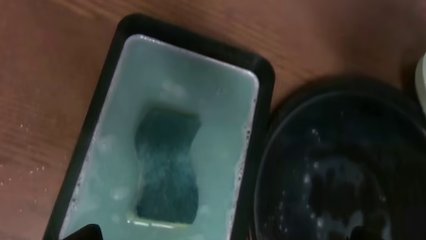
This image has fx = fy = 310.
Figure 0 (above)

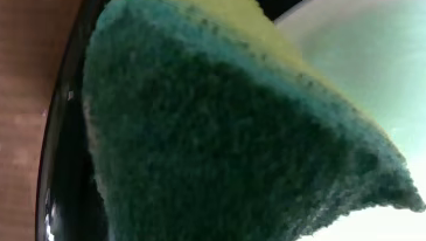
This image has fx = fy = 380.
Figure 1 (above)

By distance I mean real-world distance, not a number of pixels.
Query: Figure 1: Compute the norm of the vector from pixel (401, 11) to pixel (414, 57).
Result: 1.2cm
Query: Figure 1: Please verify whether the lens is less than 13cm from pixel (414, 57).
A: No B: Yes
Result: B
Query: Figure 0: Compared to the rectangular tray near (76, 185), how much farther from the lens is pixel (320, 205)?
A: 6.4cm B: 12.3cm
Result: A
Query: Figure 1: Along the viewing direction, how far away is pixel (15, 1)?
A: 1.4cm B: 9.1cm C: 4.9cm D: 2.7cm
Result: B
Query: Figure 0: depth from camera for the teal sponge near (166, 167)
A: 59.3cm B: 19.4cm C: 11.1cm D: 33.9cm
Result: D
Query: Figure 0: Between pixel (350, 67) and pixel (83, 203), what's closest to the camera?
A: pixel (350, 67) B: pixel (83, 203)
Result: B
